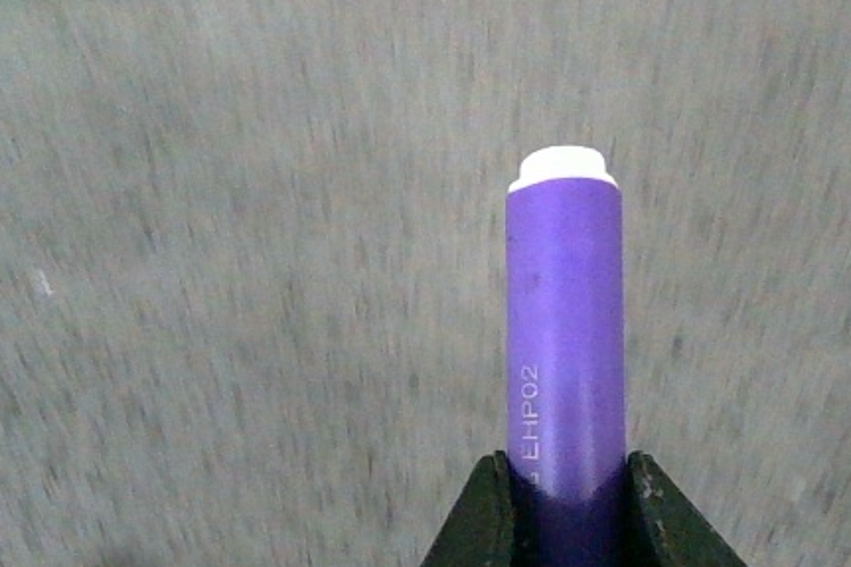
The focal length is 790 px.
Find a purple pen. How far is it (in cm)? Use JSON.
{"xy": [563, 226], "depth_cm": 9.6}
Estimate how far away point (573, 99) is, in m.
0.226
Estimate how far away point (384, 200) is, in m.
0.211
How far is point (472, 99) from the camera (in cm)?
22.6
